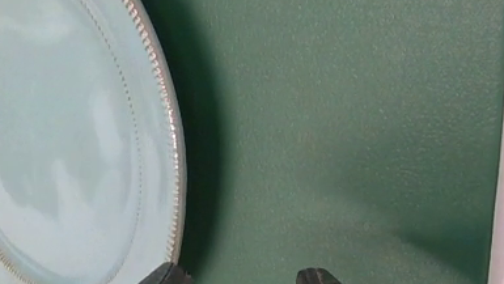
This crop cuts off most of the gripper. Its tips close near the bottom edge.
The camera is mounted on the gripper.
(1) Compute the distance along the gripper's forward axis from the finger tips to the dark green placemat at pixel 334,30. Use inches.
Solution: 2.6 in ahead.
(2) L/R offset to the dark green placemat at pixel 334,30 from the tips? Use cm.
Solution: About 2.9 cm to the right.
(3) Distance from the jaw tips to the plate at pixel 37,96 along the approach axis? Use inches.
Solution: Approximately 4.7 in.
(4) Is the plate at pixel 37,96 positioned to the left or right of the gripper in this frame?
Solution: Confirmed: left.
